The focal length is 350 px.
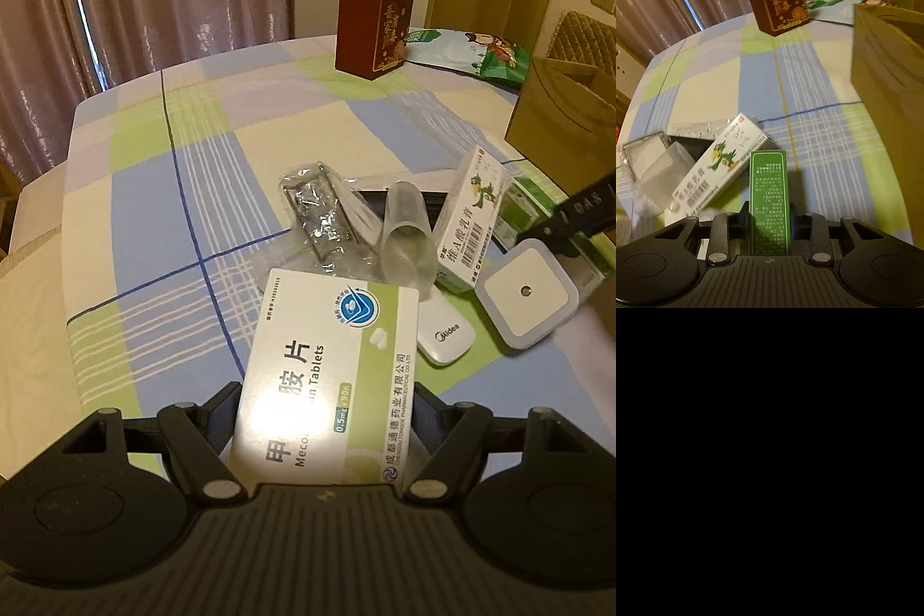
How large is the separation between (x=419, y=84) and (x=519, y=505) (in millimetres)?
548

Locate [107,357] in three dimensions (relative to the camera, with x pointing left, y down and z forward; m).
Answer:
(0.150, 0.037, 0.232)

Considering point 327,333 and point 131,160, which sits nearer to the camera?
point 327,333

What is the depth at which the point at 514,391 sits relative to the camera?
0.699 ft

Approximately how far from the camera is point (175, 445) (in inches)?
3.04

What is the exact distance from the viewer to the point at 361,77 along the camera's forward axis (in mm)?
435

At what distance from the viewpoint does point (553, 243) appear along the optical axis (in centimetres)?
20.0

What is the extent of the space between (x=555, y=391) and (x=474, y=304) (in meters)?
0.10

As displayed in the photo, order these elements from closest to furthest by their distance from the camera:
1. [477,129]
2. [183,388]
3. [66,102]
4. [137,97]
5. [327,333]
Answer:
[327,333], [183,388], [477,129], [137,97], [66,102]

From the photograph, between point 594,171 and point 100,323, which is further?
point 594,171

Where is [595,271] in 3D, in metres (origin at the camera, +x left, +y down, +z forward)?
(-0.208, -0.026, 0.194)

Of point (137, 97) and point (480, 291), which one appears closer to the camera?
point (480, 291)

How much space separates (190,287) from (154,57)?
1358 millimetres

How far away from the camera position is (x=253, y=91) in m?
0.41

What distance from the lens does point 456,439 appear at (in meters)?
0.08

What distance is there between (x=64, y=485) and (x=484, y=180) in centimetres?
30.5

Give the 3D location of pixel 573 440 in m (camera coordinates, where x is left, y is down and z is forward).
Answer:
(-0.066, 0.034, 0.066)

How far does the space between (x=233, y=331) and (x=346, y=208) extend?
0.11 m

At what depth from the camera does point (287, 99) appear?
1.307ft

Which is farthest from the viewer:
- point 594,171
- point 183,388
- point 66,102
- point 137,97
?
point 66,102

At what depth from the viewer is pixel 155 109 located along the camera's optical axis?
39.8 centimetres

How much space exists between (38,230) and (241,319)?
863 mm

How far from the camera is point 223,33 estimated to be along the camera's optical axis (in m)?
1.09
